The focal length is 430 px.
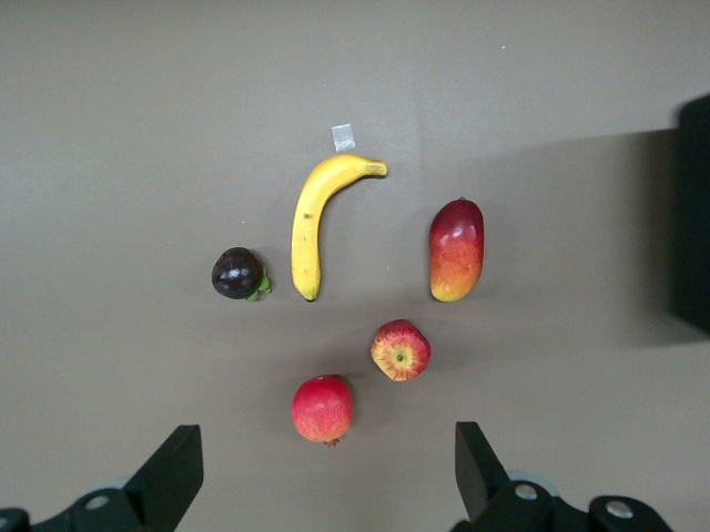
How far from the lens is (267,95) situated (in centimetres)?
51.8

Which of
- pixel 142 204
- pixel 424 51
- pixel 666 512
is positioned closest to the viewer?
pixel 424 51

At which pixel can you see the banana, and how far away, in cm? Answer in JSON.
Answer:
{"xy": [314, 222], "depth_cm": 50.6}

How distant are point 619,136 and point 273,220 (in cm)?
43.1

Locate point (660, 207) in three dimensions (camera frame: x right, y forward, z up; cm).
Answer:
(36.8, 51.9, 7.7)

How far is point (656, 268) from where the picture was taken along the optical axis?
53.0 centimetres

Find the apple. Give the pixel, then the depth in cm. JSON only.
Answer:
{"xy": [401, 350], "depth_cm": 50.0}

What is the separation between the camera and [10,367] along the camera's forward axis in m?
0.584

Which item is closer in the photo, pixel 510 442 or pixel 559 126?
pixel 559 126

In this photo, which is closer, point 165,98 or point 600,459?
point 165,98

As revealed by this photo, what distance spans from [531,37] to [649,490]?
1.984 feet

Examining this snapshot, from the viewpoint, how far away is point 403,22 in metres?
0.500

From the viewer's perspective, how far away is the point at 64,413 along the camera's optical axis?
1.940 feet

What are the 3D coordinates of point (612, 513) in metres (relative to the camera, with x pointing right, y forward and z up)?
(0.056, 0.094, -0.054)

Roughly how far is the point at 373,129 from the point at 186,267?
29.4 cm

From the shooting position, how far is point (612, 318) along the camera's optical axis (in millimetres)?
542

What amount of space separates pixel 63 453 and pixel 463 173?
2.184 ft

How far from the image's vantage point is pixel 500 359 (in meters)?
0.556

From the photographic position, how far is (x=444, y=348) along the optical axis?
0.557 meters
